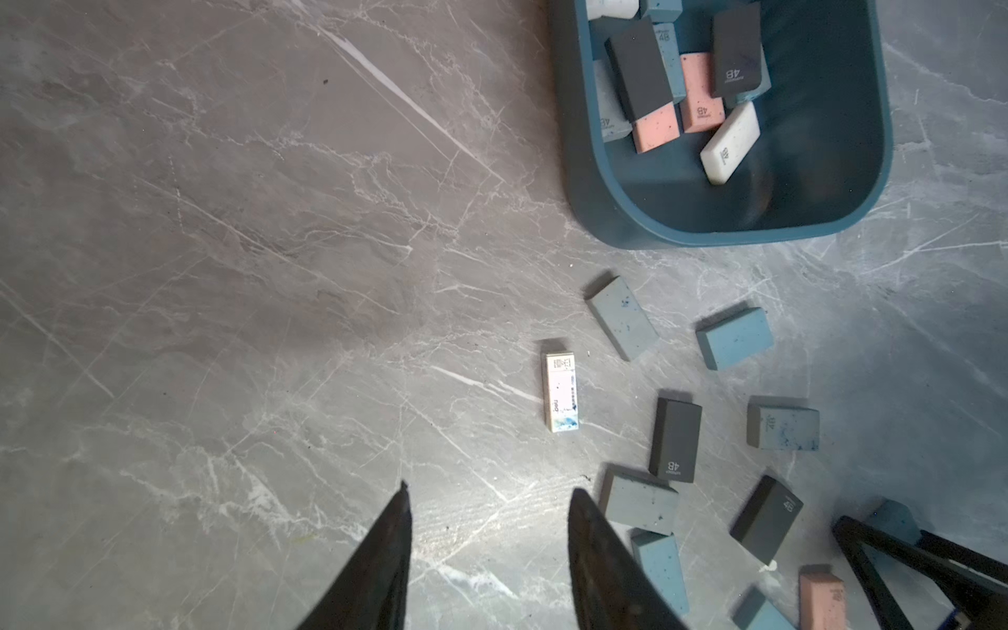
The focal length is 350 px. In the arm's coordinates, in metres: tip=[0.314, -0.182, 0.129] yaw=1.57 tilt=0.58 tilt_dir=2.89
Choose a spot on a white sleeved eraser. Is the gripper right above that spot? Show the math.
White sleeved eraser: pixel (560, 391)
Spot straight below the gripper: (462, 418)
Offset right in the picture ≈ 0.056 m
Offset up in the picture ≈ 0.015 m
Picture right, in the arm's axes = (cos(yaw), sin(yaw)) = (cos(1.57), sin(1.57)) = (0.001, 1.000)
Picture up, in the arm's axes = (-sin(yaw), cos(yaw)) = (-1.000, 0.001)
Move = offset right × picture right + offset up × picture up = 0.056 × (0.001, 1.000) + 0.015 × (-1.000, 0.001) = (-0.015, 0.056) m
Target = tip + move = (0.314, -0.182) + (-0.015, 0.056) = (0.299, -0.126) m
Length of the move = √((-0.015)² + 0.056²) = 0.058 m
Lined up (within 0.02 m)? 0.058 ≥ 0.02, so no
